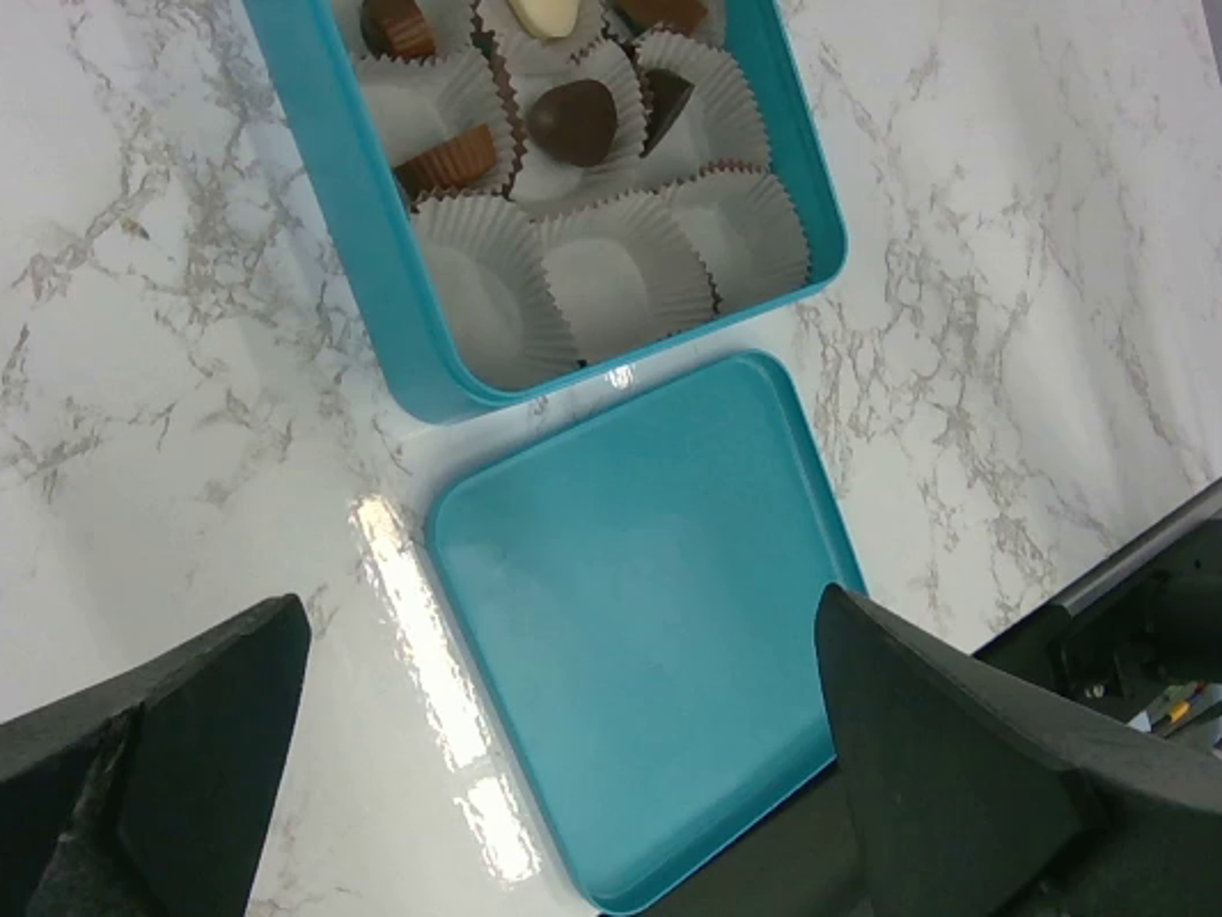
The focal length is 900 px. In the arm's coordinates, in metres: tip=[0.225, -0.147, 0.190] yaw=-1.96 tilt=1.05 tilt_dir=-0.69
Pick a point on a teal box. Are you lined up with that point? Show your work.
Teal box: at (306, 53)
Where the gripper would land if it went straight down: (320, 600)
Gap right in the image ≈ -0.019 m
Gap up in the image ≈ 0.170 m
Image right, in the arm's axes = (cos(yaw), sin(yaw)) = (cos(-1.96), sin(-1.96)) = (-0.379, -0.925)
Image up, in the arm's axes = (-sin(yaw), cos(yaw)) = (0.925, -0.379)
Move = gap right × image right + gap up × image up = -0.019 × (-0.379, -0.925) + 0.170 × (0.925, -0.379) = (0.164, -0.047) m
Goal = tip + move = (0.225, -0.147) + (0.164, -0.047) = (0.389, -0.194) m
Length of the move = √(0.164² + (-0.047)²) = 0.171 m
Lined up (within 0.02 m)? 0.171 ≥ 0.02, so no
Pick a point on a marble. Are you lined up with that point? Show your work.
Marble: at (111, 425)
Where the gripper would land if it went straight down: (320, 600)
Gap right in the image ≈ -0.068 m
Gap up in the image ≈ 0.055 m
Image right, in the arm's axes = (cos(yaw), sin(yaw)) = (cos(-1.96), sin(-1.96)) = (-0.379, -0.925)
Image up, in the arm's axes = (-sin(yaw), cos(yaw)) = (0.925, -0.379)
Move = gap right × image right + gap up × image up = -0.068 × (-0.379, -0.925) + 0.055 × (0.925, -0.379) = (0.077, 0.042) m
Goal = tip + move = (0.225, -0.147) + (0.077, 0.042) = (0.302, -0.105) m
Length of the move = √(0.077² + 0.042²) = 0.088 m
Lined up (within 0.02 m)? 0.088 ≥ 0.02, so no
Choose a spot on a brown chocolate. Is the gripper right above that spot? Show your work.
Brown chocolate: at (576, 118)
Where the gripper would land if it went straight down: (320, 600)
Gap right in the image ≈ 0.087 m
Gap up in the image ≈ 0.184 m
Image right, in the arm's axes = (cos(yaw), sin(yaw)) = (cos(-1.96), sin(-1.96)) = (-0.379, -0.925)
Image up, in the arm's axes = (-sin(yaw), cos(yaw)) = (0.925, -0.379)
Move = gap right × image right + gap up × image up = 0.087 × (-0.379, -0.925) + 0.184 × (0.925, -0.379) = (0.137, -0.150) m
Goal = tip + move = (0.225, -0.147) + (0.137, -0.150) = (0.362, -0.297) m
Length of the move = √(0.137² + (-0.150)²) = 0.203 m
Lined up (within 0.02 m)? 0.203 ≥ 0.02, so no
